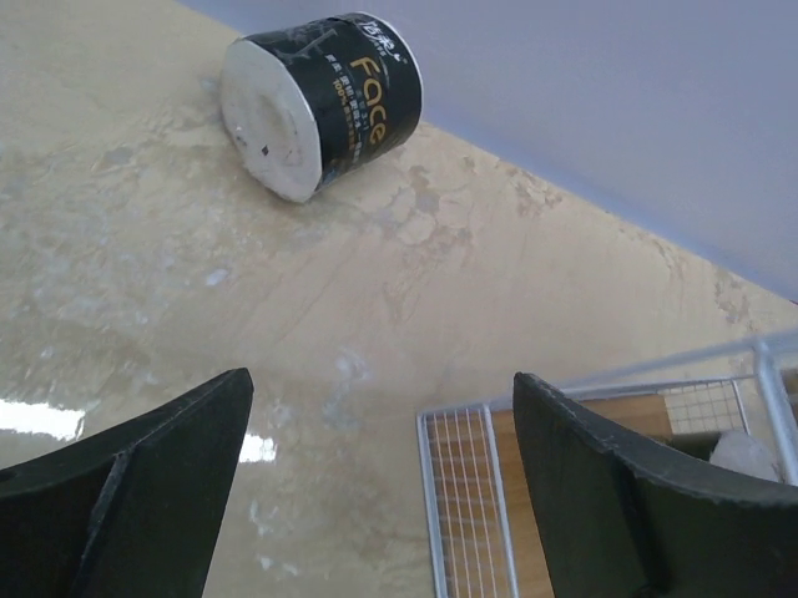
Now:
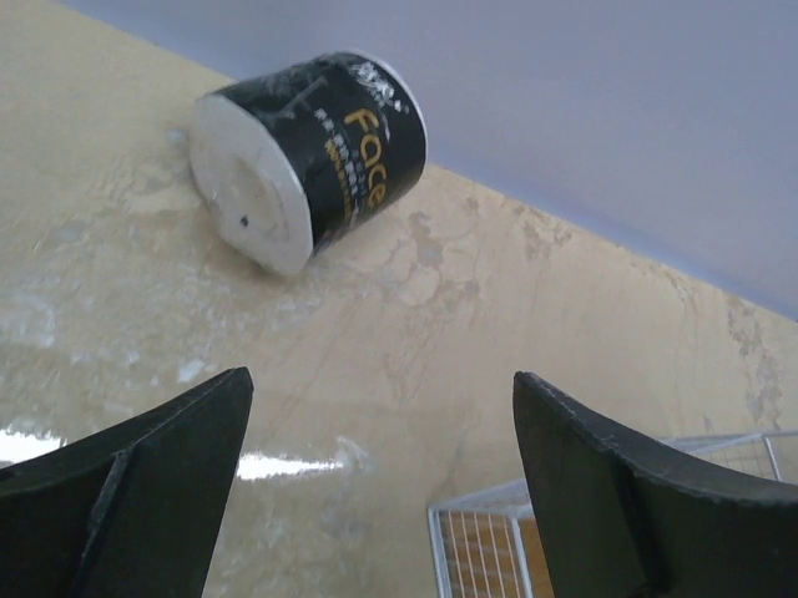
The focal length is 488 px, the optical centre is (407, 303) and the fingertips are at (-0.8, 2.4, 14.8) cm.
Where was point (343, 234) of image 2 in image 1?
[348, 168]
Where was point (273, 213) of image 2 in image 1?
[289, 140]
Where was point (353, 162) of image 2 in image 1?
[357, 100]
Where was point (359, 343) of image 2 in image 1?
[361, 270]
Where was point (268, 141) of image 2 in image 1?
[286, 75]
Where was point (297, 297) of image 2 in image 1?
[308, 226]
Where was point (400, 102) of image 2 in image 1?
[400, 55]
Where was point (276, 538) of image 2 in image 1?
[283, 421]
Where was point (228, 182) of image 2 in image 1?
[252, 113]
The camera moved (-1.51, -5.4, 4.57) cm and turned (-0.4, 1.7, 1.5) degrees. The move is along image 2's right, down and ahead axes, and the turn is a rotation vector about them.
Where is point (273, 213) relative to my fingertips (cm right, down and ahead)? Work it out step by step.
In image 1: (289, 140)
Lens distortion: small
With the camera's turn undone = (289, 140) rotated by (0.4, -1.7, -1.5) degrees = (269, 138)
Shift in y = 138 − 213 = -75 px
Pixels from centre = 138 − 303 = -165 px
Depth = (focal length × move down − pixels from centre × move ahead) / shift = (488 × (-5.4) − (-165) × 4.57) / (-75) = (-2635.2 − (-754.05)) / (-75) = -1881.15 / (-75) = 25.1 cm
Right of the camera = (x − centre x) × depth / focal length = (273 − 407) × 25.1 / 488 = -6.9 cm
Down from the camera = (y − centre y) × depth / focal length = (213 − 303) × 25.1 / 488 = -4.6 cm
Offset = (right, down, depth) − fingertips = (-6.9, -4.6, 25.1) − (-0.8, 2.4, 14.8) = (-6.1, -7.0, 10.3) cm
If I closed now, would that point be between the fingertips? no
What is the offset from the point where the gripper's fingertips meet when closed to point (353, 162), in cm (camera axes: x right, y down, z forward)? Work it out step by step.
In image 1: (357, 100)
Lens distortion: small
With the camera's turn undone = (357, 100) rotated by (0.4, -1.7, -1.5) degrees = (337, 97)
Shift in y = 97 − 162 = -65 px
Pixels from centre = 97 − 303 = -206 px
Depth = (focal length × move down − pixels from centre × move ahead) / shift = (488 × (-5.4) − (-206) × 4.57) / (-65) = (-2635.2 − (-941.42)) / (-65) = -1693.78 / (-65) = 26.1 cm
Right of the camera = (x − centre x) × depth / focal length = (353 − 407) × 26.1 / 488 = -2.9 cm
Down from the camera = (y − centre y) × depth / focal length = (162 − 303) × 26.1 / 488 = -7.5 cm
Offset = (right, down, depth) − fingertips = (-2.9, -7.5, 26.1) − (-0.8, 2.4, 14.8) = (-2.1, -9.9, 11.3) cm
If I closed now, would that point be between the fingertips? no
